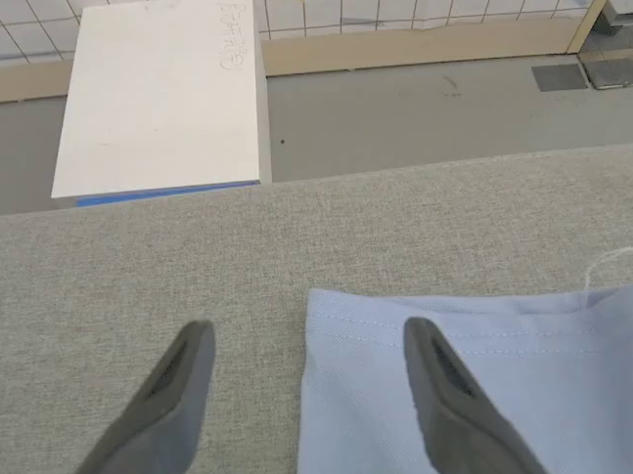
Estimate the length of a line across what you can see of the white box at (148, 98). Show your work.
True span ≈ 22.7 cm
Endpoints: (65, 108), (265, 86)
Span in the image = √((265 − 65)² + (108 − 86)²) = 201 px
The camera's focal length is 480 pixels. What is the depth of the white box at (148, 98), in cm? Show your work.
Depth = focal length × true span ÷ span in the image = 480 × 22.7 ÷ 201 = 54.2 cm
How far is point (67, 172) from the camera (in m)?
0.50
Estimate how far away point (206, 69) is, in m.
0.54
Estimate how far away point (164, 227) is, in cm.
21.8
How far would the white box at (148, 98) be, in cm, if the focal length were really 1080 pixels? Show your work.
Depth = focal length × true span ÷ span in the image = 1080 × 22.7 ÷ 201 = 122.0 cm
